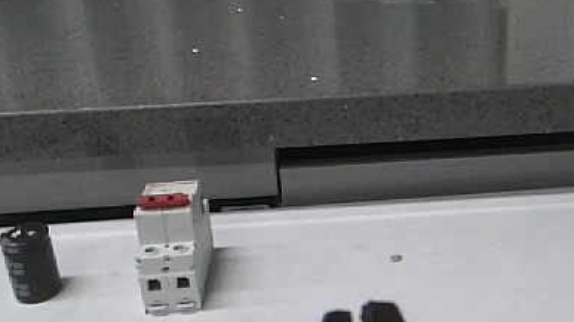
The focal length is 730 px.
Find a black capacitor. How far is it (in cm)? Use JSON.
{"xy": [34, 278], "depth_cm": 47.5}
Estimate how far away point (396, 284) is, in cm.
48.6
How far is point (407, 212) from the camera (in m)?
0.58
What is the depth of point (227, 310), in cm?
46.7
